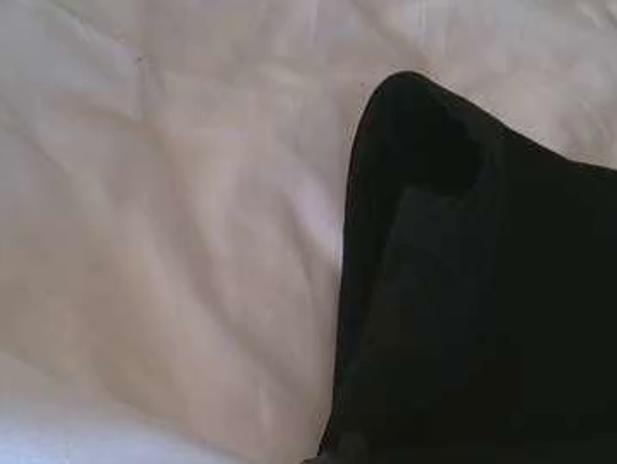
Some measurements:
Guess how far the spot at pixel (214, 242) is from the lens. A rough figure will do. Say it as you would aloud.
=> Twenty-seven centimetres.
How far into the scene is the spot at pixel (95, 401), counting from the camera? A rough figure will do. Say it as you would aloud.
=> Twenty centimetres.
Does the camera see the spot at pixel (281, 149) from a shorter distance than the spot at pixel (293, 2)? Answer yes or no.
=> Yes.
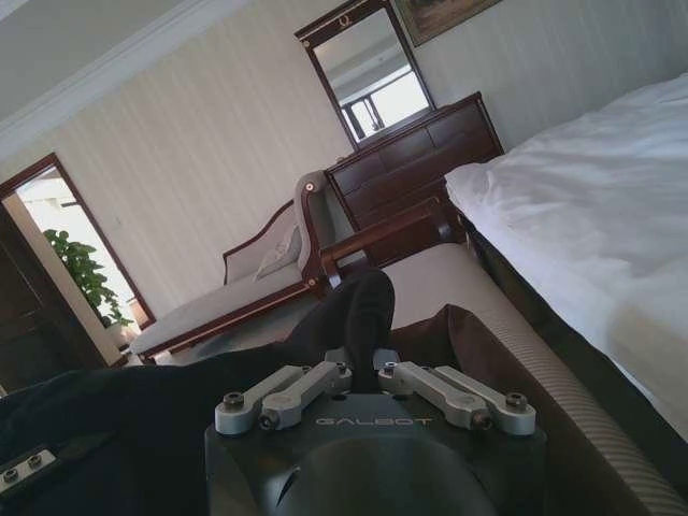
Guess how far the spot at pixel (43, 206) is from the lens. A rough figure will do. Say it as you would aloud.
=> Three hundred eighty-one centimetres.
How far into the scene is the spot at pixel (208, 189), counting from the camera? A rough figure will do. Say it as you would aloud.
=> Three hundred fifty-three centimetres.
Does the camera see the spot at pixel (327, 243) from a shorter distance than the spot at pixel (117, 288)? Answer yes or no.
=> Yes.
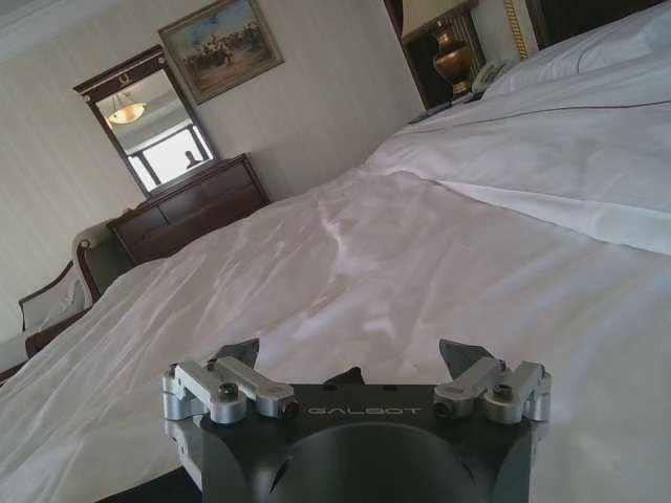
Guess how far the spot at pixel (169, 203) is from the lens. A rough figure will do. Say it as you would aloud.
=> Three hundred five centimetres.
How far into the scene is the spot at pixel (49, 177), counting from the camera? A rough figure will do. Say it as you would aloud.
=> Three hundred thirty-one centimetres.
Does the camera see the sheet seen at (419, 242) from a shorter distance than the spot at pixel (359, 210)? Answer yes or no.
=> Yes.
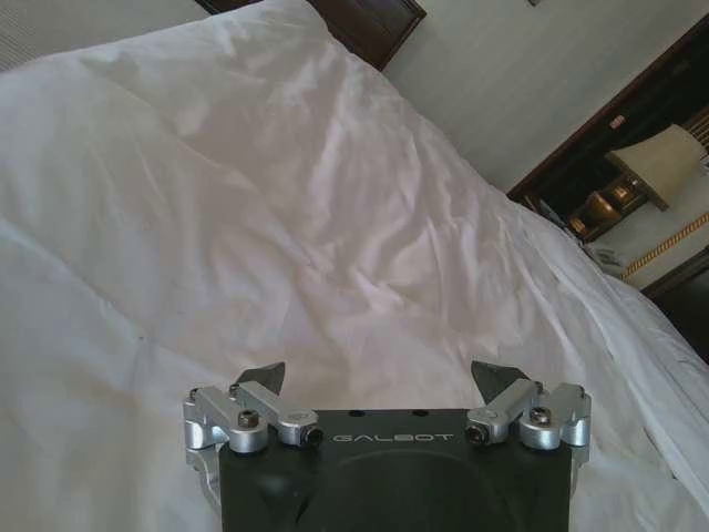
Guess how far the spot at pixel (437, 397) is from the lens. A rough figure will do. Say it as you would aloud.
=> Thirty-nine centimetres.
How far into the scene is the spot at pixel (427, 68), counting from the camera? A rough figure will do. Say it as you would aloud.
=> Three hundred twenty-four centimetres.
Does the camera see the white sheet seen at (277, 198) from a shorter distance than the spot at pixel (67, 302)? Answer yes or no.
=> No.
